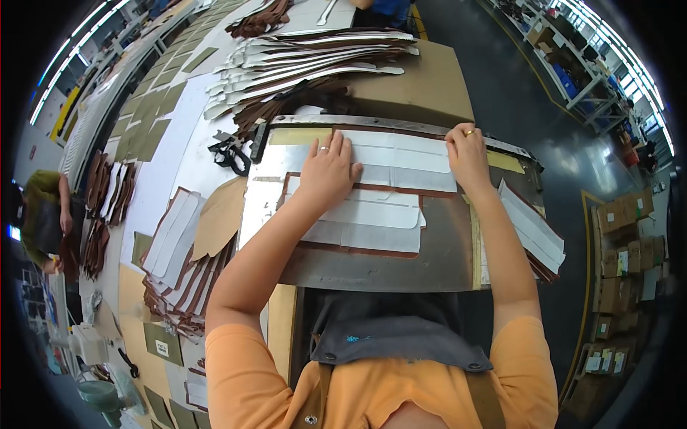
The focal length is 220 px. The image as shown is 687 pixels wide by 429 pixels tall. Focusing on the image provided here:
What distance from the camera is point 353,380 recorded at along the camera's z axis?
19.0 centimetres

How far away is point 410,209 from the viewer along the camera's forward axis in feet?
1.14

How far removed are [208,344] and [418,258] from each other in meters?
0.32

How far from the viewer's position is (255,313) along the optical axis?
0.923ft

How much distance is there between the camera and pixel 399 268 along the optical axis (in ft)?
1.07

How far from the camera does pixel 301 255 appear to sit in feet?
1.09

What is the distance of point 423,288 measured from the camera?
322 millimetres

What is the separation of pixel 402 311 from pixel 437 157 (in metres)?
0.33

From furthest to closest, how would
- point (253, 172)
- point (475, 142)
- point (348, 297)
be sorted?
point (348, 297) > point (253, 172) > point (475, 142)

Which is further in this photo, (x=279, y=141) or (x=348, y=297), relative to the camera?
(x=348, y=297)

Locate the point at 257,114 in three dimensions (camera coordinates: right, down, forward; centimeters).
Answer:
(-24.1, -28.7, 49.6)

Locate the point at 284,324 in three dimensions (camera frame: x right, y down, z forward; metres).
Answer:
(-0.134, 0.214, 0.415)

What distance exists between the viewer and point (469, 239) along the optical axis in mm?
340

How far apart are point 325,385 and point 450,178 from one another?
37.2 centimetres

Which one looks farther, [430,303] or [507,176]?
[430,303]

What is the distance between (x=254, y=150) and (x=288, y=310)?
1.063ft

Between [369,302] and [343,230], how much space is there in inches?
8.47

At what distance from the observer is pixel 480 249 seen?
1.100ft

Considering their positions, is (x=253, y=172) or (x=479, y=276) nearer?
(x=479, y=276)

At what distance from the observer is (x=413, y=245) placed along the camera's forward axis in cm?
33.6

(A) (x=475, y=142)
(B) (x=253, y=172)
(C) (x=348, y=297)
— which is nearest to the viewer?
(A) (x=475, y=142)

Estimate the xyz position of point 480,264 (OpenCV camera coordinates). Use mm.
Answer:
(230, 73, 329)

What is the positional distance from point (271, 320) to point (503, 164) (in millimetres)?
602
